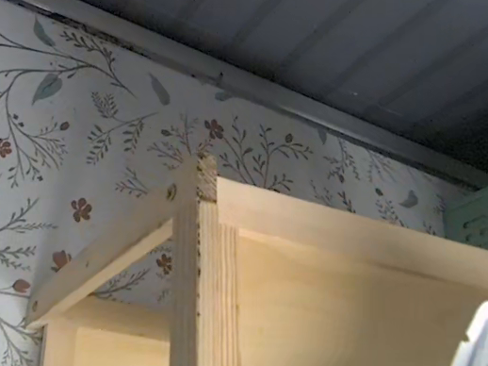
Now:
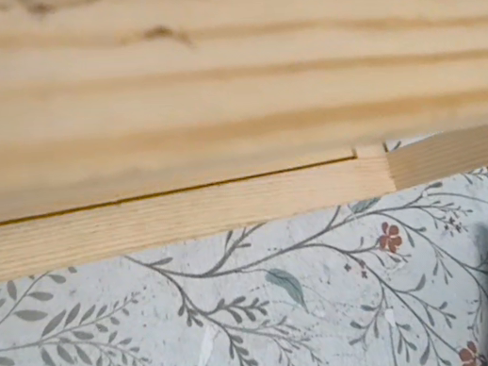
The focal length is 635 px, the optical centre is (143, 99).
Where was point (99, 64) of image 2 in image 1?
out of view
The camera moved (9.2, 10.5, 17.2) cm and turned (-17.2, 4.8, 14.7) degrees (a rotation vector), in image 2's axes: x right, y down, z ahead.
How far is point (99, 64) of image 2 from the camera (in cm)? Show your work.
In image 1: out of view, so can't triangulate
Estimated depth: about 6.5 cm
